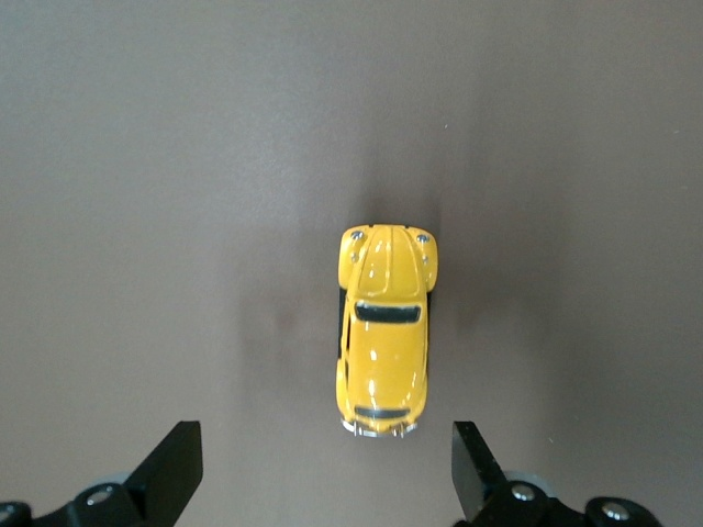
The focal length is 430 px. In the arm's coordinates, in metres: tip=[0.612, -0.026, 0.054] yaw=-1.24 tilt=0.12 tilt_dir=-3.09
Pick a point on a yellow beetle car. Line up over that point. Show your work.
Yellow beetle car: pixel (389, 262)
Where the gripper would land: (337, 373)
Offset right in the image ≈ 0.026 m
Offset up in the image ≈ 0.057 m
Image right, in the arm's axes = (cos(yaw), sin(yaw)) = (cos(-1.24), sin(-1.24)) = (0.325, -0.946)
Image up, in the arm's axes = (-sin(yaw), cos(yaw)) = (0.946, 0.325)
Move = offset right × image right + offset up × image up = 0.026 × (0.325, -0.946) + 0.057 × (0.946, 0.325) = (0.062, -0.006) m
New position = tip + move = (0.612, -0.026) + (0.062, -0.006) = (0.674, -0.032) m
Length of the move = √(0.062² + (-0.006)²) = 0.062 m
Lined up already (within 0.02 m)? 0.062 ≥ 0.02, so no
